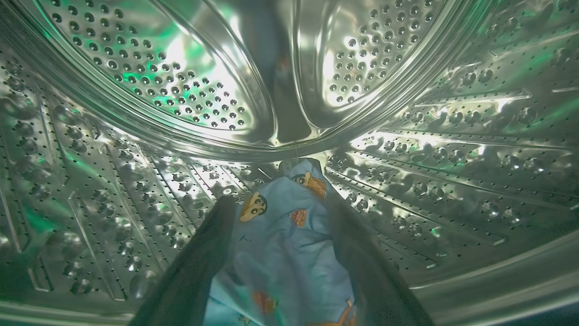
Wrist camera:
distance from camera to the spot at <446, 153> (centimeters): 22.3
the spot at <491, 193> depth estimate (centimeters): 17.6
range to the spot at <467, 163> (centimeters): 20.2
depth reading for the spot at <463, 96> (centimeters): 22.4
